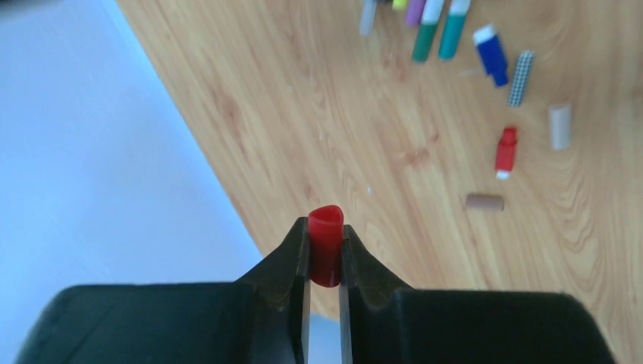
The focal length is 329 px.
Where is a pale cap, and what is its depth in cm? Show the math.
Location: (559, 126)
Endpoints: (559, 105), (559, 149)
Apparent size = 149 − 105 = 44 px
Actual size ≈ 3.1 cm
Distance = focal length × actual size / apparent size = 329 × 3.1 / 44 = 23.2 cm
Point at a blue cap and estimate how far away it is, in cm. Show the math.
Location: (491, 54)
Endpoints: (481, 29), (505, 84)
Apparent size = √((505 − 481)² + (84 − 29)²) = 60 px
Actual size ≈ 4.1 cm
Distance = focal length × actual size / apparent size = 329 × 4.1 / 60 = 22.5 cm
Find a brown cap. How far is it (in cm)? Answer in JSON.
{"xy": [485, 201], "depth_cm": 28.9}
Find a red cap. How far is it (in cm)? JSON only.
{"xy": [327, 244], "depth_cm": 11.7}
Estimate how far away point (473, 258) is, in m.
0.337
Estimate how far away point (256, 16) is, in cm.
34.7
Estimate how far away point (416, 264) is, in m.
0.397
